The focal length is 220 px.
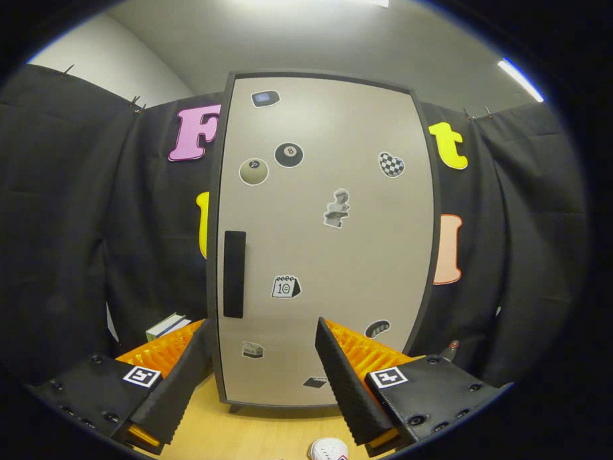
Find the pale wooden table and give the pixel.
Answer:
[251,435]

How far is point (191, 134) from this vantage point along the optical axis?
76.8cm

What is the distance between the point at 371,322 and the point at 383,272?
0.104 m

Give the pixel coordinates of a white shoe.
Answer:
(329, 452)

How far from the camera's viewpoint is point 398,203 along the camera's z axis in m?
0.326

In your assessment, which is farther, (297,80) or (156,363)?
(297,80)

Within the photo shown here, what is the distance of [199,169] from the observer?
29.79 inches

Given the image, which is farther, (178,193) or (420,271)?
(178,193)

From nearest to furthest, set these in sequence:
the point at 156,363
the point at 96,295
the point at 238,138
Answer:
1. the point at 156,363
2. the point at 238,138
3. the point at 96,295

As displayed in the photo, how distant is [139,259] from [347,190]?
0.867m

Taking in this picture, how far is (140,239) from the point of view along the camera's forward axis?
2.344ft

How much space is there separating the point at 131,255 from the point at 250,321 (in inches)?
29.60

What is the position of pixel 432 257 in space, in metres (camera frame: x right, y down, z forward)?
(0.219, 0.050, 0.332)

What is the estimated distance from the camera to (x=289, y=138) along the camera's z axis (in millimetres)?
315

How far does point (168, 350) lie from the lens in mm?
84

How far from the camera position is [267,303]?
320mm

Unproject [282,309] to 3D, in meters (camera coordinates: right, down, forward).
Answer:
(-0.035, 0.143, 0.323)

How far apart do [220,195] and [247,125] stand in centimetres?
14.3

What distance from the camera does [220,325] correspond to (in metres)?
0.317
